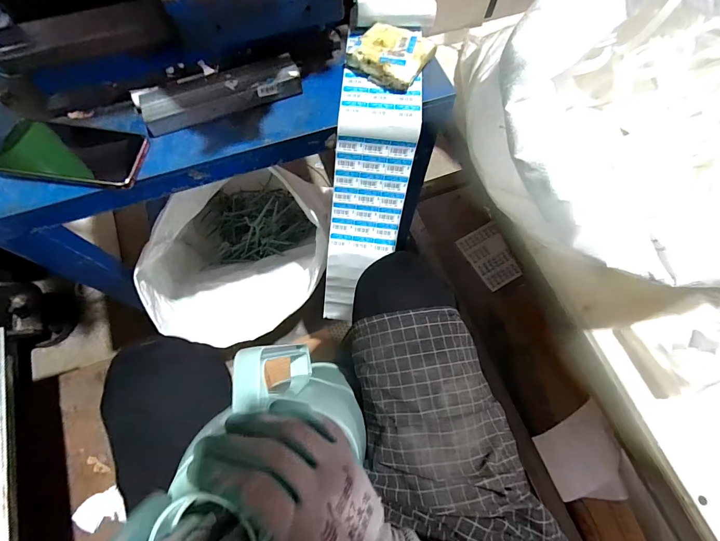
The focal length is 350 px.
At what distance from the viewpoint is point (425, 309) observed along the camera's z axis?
0.399 meters

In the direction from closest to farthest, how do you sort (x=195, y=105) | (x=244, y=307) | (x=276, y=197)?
(x=195, y=105)
(x=244, y=307)
(x=276, y=197)

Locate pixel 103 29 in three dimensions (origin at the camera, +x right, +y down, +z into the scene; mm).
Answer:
(-325, -304, 447)

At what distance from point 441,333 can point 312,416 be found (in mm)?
182

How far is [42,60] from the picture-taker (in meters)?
0.434

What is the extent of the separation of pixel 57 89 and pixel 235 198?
68.9 cm

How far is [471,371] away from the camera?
40.7 cm

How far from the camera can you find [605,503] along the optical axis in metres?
0.661

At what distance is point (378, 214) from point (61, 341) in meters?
1.055

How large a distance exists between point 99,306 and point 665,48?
4.331 ft

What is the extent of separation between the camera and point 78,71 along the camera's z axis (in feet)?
1.494

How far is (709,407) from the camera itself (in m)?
0.435

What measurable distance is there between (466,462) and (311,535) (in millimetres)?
227

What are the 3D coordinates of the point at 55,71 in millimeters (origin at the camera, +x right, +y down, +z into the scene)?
(-383, -250, 445)

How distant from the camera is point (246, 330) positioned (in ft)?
2.448

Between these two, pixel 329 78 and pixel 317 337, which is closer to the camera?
pixel 329 78

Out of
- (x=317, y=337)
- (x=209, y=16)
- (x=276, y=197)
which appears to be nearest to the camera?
(x=209, y=16)

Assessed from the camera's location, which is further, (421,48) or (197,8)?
(421,48)

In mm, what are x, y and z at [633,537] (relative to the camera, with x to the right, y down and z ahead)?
(467, 455, 604)

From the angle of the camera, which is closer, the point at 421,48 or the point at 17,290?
the point at 421,48

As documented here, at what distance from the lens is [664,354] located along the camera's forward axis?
0.400 metres

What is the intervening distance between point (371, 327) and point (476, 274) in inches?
31.78

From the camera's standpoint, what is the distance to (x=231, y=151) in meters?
0.451
